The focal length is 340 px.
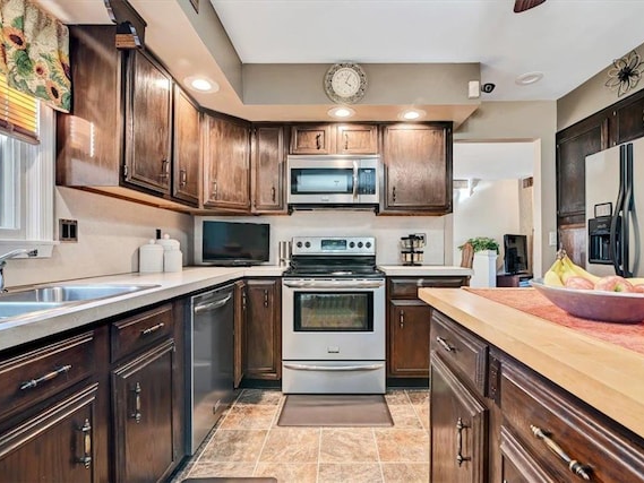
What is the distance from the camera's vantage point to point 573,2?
1.86 meters

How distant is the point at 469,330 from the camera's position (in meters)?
0.99

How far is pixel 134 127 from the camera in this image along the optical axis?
1.79 meters

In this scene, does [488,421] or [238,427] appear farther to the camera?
[238,427]

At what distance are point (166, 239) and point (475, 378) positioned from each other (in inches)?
86.7

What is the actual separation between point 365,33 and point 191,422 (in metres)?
2.45

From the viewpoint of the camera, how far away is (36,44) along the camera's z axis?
4.92ft

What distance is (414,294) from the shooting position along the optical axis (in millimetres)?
2581

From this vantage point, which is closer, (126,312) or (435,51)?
(126,312)

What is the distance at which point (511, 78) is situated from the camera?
266cm

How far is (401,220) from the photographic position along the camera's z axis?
10.4 ft

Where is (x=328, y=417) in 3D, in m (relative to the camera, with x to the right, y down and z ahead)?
(0.05, 1.14, 2.21)

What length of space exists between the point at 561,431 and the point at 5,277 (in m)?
1.93

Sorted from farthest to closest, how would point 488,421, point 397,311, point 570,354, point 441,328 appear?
point 397,311
point 441,328
point 488,421
point 570,354

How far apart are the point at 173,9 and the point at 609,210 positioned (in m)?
2.63

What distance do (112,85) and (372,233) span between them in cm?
220

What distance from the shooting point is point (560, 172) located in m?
2.95

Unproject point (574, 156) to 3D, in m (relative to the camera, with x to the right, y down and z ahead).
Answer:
(2.12, -0.71, 2.79)

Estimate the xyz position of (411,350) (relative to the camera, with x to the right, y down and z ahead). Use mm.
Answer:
(682, 823, 2569)

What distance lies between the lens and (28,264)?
156 cm

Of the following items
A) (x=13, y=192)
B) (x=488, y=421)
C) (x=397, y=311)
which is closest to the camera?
(x=488, y=421)

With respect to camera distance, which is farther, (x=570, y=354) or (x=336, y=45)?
(x=336, y=45)

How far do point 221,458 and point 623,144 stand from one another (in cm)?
302
